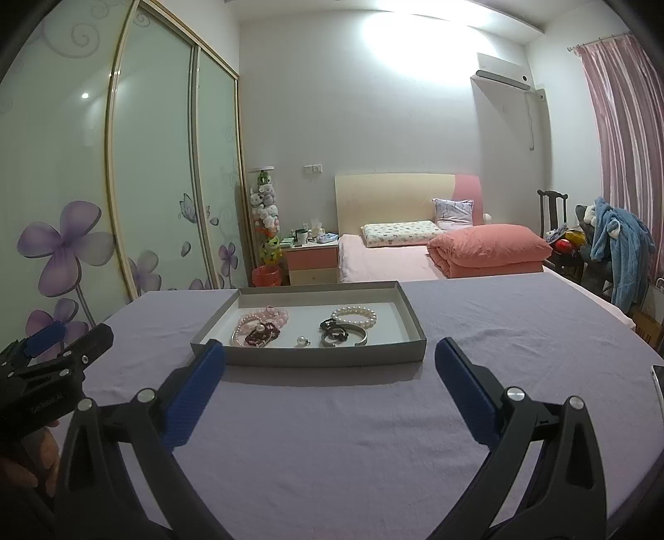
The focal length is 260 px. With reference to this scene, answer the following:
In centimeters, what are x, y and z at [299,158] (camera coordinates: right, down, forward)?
(-29.6, -106.5, 222.6)

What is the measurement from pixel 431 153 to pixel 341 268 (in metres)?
1.504

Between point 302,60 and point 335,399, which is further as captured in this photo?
point 302,60

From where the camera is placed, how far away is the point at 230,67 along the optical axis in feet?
5.581

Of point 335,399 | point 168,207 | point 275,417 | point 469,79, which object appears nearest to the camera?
point 275,417

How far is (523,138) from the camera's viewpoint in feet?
6.497

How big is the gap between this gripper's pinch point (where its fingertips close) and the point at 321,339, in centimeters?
24.5

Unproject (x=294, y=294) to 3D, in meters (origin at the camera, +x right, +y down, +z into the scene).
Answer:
(-0.071, 0.045, 0.502)

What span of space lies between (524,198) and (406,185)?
149.8 cm

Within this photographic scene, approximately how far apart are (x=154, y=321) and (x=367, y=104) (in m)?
2.425

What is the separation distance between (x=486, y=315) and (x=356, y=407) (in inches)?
11.63

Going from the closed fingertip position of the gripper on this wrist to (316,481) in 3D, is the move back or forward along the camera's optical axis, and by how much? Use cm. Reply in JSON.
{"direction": "forward", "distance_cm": 3.3}

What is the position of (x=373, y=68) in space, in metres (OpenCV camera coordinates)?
(0.419, -1.982, 1.892)

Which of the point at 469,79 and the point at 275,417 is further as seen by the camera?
the point at 469,79

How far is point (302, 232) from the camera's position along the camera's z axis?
2248 millimetres

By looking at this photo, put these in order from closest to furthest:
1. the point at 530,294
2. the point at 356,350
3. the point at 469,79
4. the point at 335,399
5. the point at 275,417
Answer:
the point at 275,417 < the point at 335,399 < the point at 356,350 < the point at 530,294 < the point at 469,79

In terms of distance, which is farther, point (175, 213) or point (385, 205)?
point (385, 205)

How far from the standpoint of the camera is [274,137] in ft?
7.091

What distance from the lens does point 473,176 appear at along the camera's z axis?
213.1 cm

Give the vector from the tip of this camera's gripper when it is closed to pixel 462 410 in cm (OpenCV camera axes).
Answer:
(4.9, 1.7, -5.1)

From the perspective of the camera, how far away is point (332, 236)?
2.242m

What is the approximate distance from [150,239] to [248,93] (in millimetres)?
1886

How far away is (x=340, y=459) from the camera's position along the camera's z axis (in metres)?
0.185

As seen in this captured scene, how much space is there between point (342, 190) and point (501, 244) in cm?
149.4

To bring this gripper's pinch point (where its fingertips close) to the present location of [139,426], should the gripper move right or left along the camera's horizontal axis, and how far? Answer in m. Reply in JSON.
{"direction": "left", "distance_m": 0.056}

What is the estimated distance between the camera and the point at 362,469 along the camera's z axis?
0.566 ft

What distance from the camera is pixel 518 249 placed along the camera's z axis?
112.3 centimetres
